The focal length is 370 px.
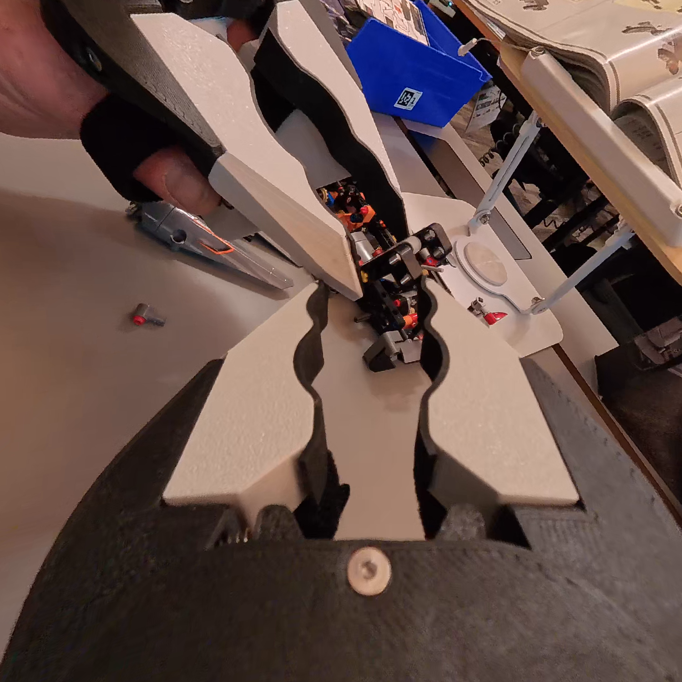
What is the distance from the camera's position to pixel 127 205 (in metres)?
0.240

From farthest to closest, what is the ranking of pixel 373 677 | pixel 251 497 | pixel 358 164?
pixel 358 164
pixel 251 497
pixel 373 677

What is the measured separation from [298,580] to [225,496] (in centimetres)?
2.1

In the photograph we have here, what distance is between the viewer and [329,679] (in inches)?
1.70

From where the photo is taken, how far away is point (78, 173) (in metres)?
0.237

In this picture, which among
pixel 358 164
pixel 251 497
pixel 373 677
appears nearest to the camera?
pixel 373 677

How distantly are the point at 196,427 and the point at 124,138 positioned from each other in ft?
0.323

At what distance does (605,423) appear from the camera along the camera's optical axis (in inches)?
14.54

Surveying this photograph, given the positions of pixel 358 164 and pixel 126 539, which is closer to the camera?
pixel 126 539

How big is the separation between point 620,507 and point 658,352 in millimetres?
409

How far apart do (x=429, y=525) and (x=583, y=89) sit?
35.1 cm

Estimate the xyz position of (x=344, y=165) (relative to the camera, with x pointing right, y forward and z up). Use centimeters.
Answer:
(0.2, 15.2, 7.5)

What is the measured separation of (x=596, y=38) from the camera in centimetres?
26.0

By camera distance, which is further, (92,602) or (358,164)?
(358,164)

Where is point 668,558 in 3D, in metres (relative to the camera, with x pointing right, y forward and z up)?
(0.049, 0.053, -0.032)

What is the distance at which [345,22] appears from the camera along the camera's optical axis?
45.3 cm

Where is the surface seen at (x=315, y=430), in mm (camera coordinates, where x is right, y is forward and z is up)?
(-5, 76, -18)

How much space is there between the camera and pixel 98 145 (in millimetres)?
121

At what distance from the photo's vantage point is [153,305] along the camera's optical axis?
0.217 metres

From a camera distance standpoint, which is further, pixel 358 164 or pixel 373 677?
pixel 358 164

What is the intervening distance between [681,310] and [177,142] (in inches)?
48.35

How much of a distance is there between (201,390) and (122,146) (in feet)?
0.290

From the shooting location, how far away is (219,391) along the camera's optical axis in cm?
8.6
